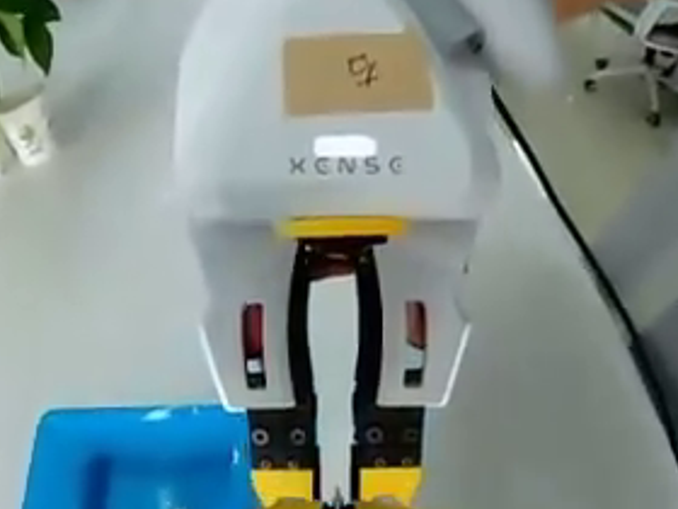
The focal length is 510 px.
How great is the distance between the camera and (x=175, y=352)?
331 millimetres

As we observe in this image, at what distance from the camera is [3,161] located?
50.9 cm

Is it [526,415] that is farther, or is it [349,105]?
[526,415]

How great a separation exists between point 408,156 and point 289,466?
11.6 centimetres

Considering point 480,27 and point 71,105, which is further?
point 71,105

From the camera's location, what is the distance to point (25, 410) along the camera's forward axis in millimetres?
298

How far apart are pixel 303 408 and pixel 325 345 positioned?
175 mm

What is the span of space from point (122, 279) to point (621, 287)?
39.5 centimetres

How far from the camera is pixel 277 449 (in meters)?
0.16

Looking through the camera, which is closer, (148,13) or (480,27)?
(480,27)

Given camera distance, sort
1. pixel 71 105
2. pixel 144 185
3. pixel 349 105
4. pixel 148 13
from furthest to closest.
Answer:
pixel 148 13 > pixel 71 105 > pixel 144 185 > pixel 349 105

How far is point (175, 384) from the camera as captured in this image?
31.4 centimetres

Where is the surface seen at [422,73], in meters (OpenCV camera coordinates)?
(0.014, -0.031, 0.083)

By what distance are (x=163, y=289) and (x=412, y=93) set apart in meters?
0.33

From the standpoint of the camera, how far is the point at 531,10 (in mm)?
84

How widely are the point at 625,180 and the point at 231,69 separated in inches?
74.16

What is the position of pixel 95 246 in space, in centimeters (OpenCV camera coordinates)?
(-21.3, -0.9, 41.4)

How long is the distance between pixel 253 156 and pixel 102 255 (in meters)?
0.37

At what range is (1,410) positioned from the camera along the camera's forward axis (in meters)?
0.30

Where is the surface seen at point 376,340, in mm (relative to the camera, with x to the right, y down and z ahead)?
(12, 27, 158)

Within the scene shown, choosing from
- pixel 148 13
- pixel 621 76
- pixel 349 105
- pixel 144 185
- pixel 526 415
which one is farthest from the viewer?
pixel 621 76

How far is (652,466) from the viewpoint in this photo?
24.8 centimetres

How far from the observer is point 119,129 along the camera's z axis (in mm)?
555
